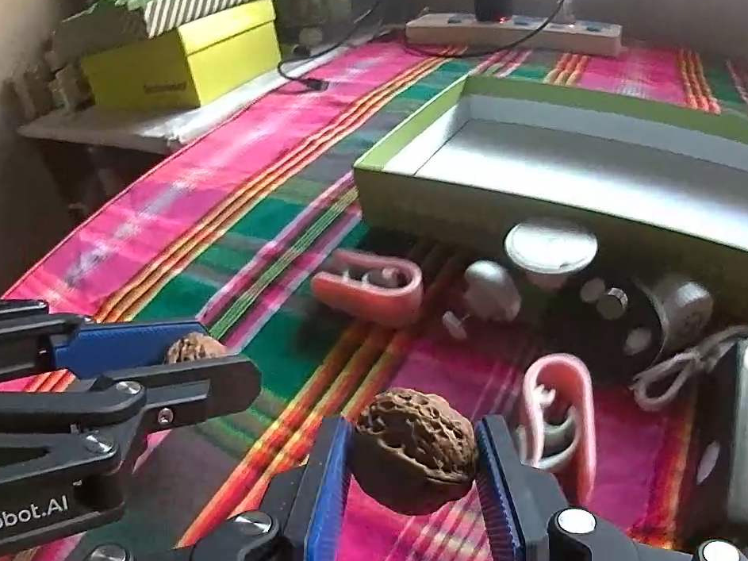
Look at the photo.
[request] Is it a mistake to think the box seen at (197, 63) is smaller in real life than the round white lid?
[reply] Yes
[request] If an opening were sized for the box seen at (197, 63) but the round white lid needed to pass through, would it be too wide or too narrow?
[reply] Too wide
